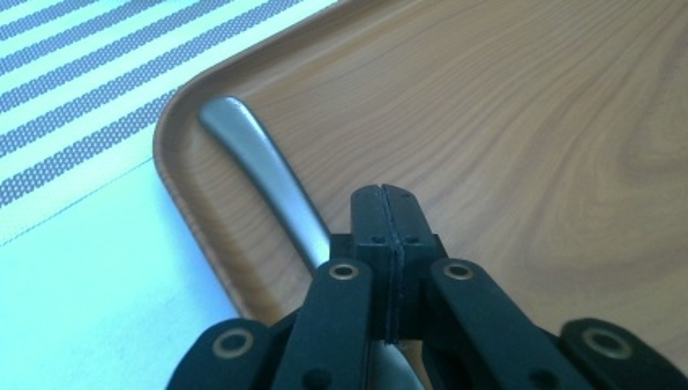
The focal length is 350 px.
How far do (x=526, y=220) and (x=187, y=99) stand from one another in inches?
4.99

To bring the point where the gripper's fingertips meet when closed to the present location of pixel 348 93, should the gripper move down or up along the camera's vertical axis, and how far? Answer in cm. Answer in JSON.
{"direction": "up", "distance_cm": 4.8}

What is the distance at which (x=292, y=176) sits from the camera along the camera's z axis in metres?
0.121

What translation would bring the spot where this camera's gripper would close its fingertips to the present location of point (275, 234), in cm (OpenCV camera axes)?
(-3.2, 0.6, 0.1)

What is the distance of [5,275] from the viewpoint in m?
0.113

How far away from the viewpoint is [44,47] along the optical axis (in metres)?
0.160

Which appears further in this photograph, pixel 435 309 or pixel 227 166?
pixel 227 166

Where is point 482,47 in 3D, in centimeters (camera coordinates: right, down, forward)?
(5.9, -6.3, 15.1)

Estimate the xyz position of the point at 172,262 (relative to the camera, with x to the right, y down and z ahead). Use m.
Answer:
(-0.056, 0.022, 0.114)

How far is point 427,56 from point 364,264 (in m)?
0.110

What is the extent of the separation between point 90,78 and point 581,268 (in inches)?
7.94

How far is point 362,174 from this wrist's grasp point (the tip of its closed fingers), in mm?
18

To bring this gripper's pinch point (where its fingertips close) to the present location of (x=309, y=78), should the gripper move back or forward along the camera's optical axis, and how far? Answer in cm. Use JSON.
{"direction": "forward", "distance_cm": 3.2}

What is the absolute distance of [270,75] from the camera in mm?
145

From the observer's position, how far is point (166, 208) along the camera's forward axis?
0.404ft

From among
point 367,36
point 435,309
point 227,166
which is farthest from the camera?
point 367,36

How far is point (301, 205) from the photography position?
11.4cm

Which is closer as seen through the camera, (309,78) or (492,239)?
(492,239)

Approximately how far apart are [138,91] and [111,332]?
96mm

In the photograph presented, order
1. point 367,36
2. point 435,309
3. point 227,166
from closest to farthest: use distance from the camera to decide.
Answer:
point 435,309 → point 227,166 → point 367,36

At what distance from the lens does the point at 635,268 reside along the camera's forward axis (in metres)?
0.107

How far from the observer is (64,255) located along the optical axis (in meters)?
0.116

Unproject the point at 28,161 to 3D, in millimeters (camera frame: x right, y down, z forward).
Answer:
(-120, -13, 132)

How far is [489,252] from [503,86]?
0.071 metres

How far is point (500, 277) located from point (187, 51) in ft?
0.513

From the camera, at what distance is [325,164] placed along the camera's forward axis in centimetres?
12.6

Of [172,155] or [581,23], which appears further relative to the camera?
[581,23]
